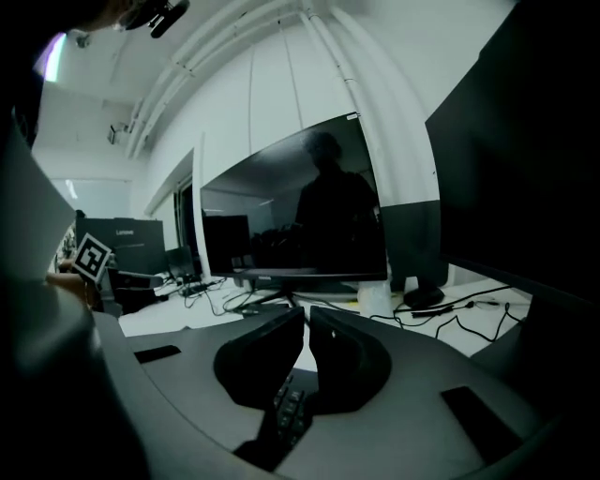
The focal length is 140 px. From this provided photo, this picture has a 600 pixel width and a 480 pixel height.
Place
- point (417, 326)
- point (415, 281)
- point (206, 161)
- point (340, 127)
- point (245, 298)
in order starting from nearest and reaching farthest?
point (417, 326) < point (340, 127) < point (415, 281) < point (245, 298) < point (206, 161)

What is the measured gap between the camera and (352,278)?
0.29 m

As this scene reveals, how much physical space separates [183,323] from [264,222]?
17.02 inches

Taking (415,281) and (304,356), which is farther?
(415,281)

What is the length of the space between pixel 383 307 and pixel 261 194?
402mm

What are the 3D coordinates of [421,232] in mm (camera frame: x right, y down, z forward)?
(303, -14, 307)

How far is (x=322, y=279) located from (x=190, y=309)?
0.53 metres

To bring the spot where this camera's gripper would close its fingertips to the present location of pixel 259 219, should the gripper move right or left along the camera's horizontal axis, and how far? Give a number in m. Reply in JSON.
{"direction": "left", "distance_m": 0.117}

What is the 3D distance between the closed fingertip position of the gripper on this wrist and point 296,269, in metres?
0.24

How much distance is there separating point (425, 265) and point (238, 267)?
0.55 metres

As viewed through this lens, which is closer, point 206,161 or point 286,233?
point 286,233

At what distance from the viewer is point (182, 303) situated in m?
0.48

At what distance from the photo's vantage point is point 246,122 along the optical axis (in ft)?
2.17

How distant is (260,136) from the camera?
2.072 ft

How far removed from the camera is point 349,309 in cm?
33.3

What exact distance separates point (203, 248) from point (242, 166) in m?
0.73

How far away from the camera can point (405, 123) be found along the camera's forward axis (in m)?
0.36

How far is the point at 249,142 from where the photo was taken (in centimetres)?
65.9

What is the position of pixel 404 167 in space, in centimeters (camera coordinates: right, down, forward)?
(34.2, -24.3, 39.7)

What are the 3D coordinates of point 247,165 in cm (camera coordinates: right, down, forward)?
(-16.8, -21.6, 37.7)

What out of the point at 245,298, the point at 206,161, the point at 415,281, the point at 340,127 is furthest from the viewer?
the point at 206,161

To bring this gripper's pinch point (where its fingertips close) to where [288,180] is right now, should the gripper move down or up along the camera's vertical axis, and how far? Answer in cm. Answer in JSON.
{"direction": "up", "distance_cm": 19.3}

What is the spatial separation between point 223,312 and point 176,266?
2.830 ft

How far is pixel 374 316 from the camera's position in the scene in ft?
0.86

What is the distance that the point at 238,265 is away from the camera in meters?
0.43

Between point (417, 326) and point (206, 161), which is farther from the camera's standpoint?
point (206, 161)

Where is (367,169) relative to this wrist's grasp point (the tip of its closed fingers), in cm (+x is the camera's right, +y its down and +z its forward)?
(13.2, -19.0, 14.4)
